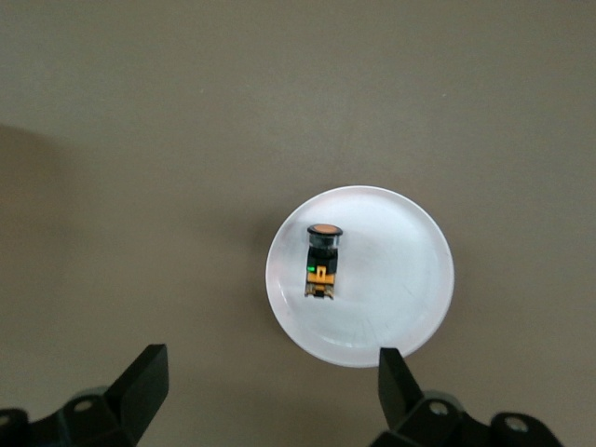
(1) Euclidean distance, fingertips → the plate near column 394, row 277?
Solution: approx. 22.6 cm
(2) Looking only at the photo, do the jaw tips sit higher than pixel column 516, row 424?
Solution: yes
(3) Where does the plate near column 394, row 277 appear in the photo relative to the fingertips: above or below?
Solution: above
